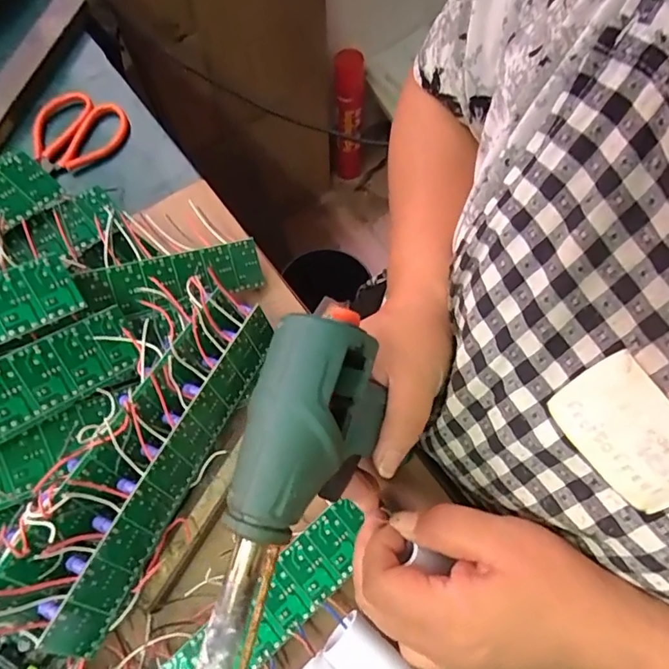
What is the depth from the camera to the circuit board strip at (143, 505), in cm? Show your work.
Opposite edges: (267, 322), (62, 655)
Actual span across the view ≈ 22.4 cm
Span in pixels = √((267 - 62)² + (655 - 322)²) = 391 px
Focal length ≈ 500 px
Distance from the camera = focal length · actual span / span in pixels = 500 · 22.4 / 391 = 28.6 cm
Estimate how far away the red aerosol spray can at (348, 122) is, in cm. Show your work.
Opposite edges: (349, 47), (348, 179)
Actual span across the view ≈ 29.6 cm
Span in pixels = √((349 - 348)² + (179 - 47)²) = 132 px
Distance from the camera = focal length · actual span / span in pixels = 500 · 29.6 / 132 = 112.1 cm
